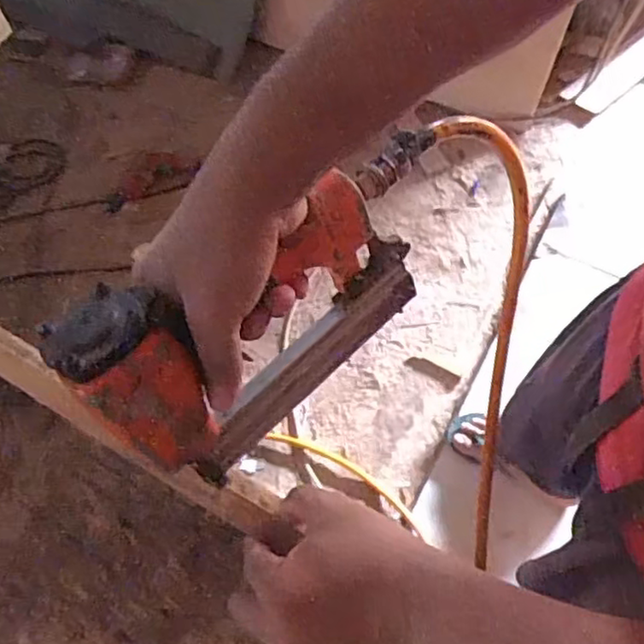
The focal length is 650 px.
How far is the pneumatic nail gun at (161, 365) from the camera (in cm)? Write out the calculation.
Endpoints: (113, 431), (427, 129)
Actual size ≈ 27.0 cm
Size in the image = √((427 − 113)² + (431 − 129)²) = 436 px
Depth = focal length × actual size / size in the image = 650 × 27.0 / 436 = 40.3 cm
